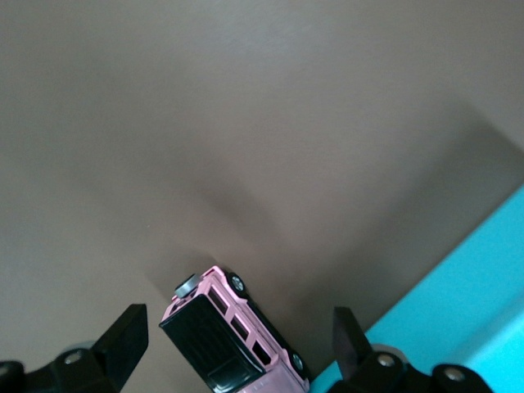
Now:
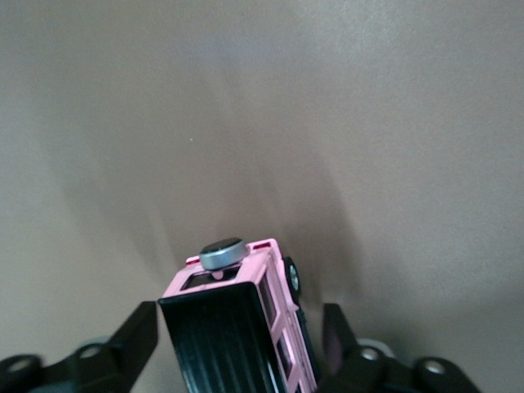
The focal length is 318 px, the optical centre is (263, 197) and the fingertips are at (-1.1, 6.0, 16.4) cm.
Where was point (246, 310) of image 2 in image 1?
[205, 310]
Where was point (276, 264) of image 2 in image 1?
[220, 279]
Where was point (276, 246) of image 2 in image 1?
[218, 269]
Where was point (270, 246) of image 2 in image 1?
[214, 270]
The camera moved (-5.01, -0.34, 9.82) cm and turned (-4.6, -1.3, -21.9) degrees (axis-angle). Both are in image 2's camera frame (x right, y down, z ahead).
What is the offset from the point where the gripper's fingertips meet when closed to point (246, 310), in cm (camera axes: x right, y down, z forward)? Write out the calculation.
In image 1: (205, 310)
Lens distortion: small
Without the rotation = (205, 310) rotated by (4.6, 1.3, 21.9) degrees = (181, 255)
Shift in x = 181 - 246 = -65 px
Pixels from centre = 181 - 263 = -82 px
Depth = (focal length * move right - pixels from centre * move ahead) / shift = (318 * (-5.01) - (-82) * 9.82) / (-65) = (-1593.18 - (-805.24)) / (-65) = -787.94 / (-65) = 12.1 cm
Right of the camera = (x - centre x) * depth / focal length = (246 - 263) * 12.1 / 318 = -0.6 cm
Down from the camera = (y - centre y) * depth / focal length = (310 - 197) * 12.1 / 318 = 4.3 cm
Offset = (right, down, depth) - fingertips = (-0.6, 4.3, 12.1) - (-1.1, 6.0, 16.4) = (0.5, -1.7, -4.3) cm
Between the fingers? no
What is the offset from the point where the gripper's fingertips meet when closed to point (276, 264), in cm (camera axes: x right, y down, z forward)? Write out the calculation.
In image 1: (220, 279)
Lens distortion: small
Without the rotation = (220, 279) rotated by (4.6, 1.3, 21.9) degrees = (206, 233)
Shift in x = 206 - 276 = -70 px
Pixels from centre = 206 - 263 = -57 px
Depth = (focal length * move right - pixels from centre * move ahead) / shift = (318 * (-5.01) - (-57) * 9.82) / (-70) = (-1593.18 - (-559.74)) / (-70) = -1033.44 / (-70) = 14.8 cm
Right of the camera = (x - centre x) * depth / focal length = (276 - 263) * 14.8 / 318 = 0.6 cm
Down from the camera = (y - centre y) * depth / focal length = (264 - 197) * 14.8 / 318 = 3.1 cm
Offset = (right, down, depth) - fingertips = (0.6, 3.1, 14.8) - (-1.1, 6.0, 16.4) = (1.7, -2.9, -1.6) cm
Between the fingers? no
